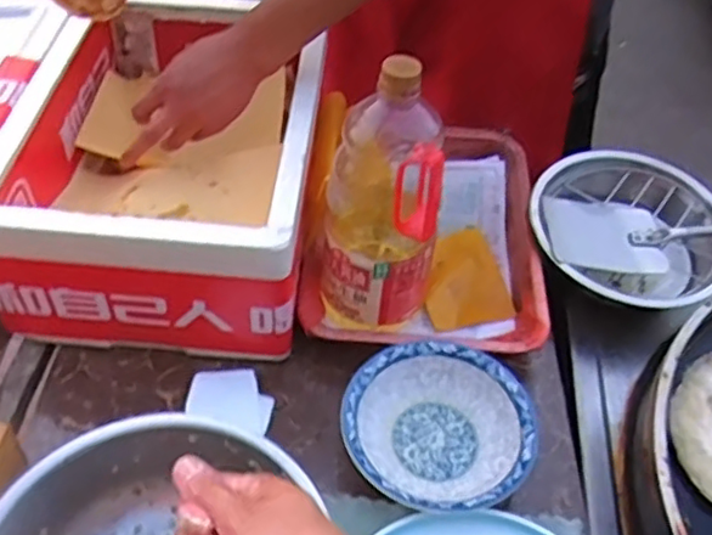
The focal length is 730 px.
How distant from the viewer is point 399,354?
2.328 ft

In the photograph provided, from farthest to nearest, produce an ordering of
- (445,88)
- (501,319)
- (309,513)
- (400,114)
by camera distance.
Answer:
(445,88) → (501,319) → (400,114) → (309,513)

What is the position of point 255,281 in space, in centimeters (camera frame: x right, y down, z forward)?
(-9.1, 1.3, 66.0)

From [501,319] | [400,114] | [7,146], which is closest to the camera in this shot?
[400,114]

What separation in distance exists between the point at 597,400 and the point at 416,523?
276 millimetres

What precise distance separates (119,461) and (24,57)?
46.6 cm

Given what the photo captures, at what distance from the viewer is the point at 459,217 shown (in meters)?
0.905

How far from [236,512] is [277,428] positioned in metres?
0.338

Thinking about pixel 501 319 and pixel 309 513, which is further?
pixel 501 319

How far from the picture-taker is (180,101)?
763 mm

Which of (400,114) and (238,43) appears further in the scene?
(238,43)

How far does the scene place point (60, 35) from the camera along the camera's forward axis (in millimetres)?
809

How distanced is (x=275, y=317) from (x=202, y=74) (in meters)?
0.265

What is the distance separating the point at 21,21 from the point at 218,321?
17.79 inches

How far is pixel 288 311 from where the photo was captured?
0.694 meters

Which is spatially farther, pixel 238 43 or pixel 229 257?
pixel 238 43

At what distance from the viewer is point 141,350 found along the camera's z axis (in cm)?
75.3

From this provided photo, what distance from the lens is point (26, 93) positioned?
29.74 inches

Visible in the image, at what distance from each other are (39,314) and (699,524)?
0.641 m

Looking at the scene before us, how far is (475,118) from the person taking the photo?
1.109 m

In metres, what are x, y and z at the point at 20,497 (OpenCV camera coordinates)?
(-0.256, 0.175, 0.556)

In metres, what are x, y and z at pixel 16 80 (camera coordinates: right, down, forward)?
(-0.360, -0.198, 0.774)

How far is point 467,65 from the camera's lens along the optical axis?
3.434 feet
